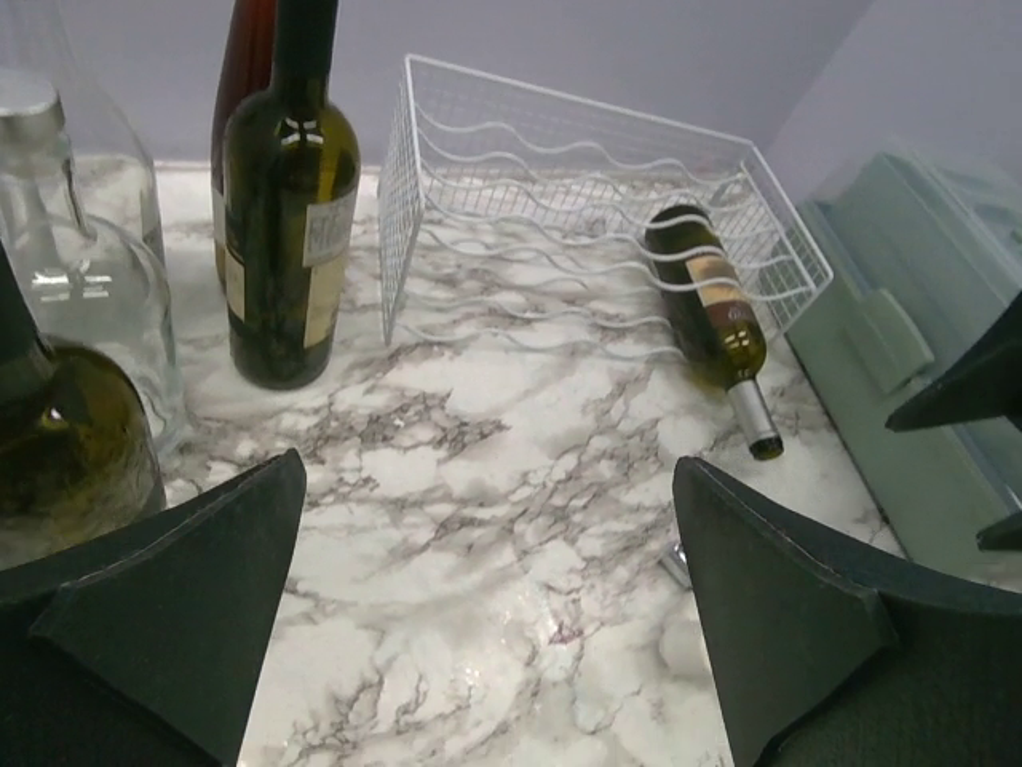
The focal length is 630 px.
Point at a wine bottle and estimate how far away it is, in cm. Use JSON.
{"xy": [293, 166], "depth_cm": 33.3}
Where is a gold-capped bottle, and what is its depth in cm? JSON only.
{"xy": [80, 470], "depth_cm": 20.7}
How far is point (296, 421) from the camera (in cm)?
46.1
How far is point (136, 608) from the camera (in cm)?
8.4
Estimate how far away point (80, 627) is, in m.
0.073
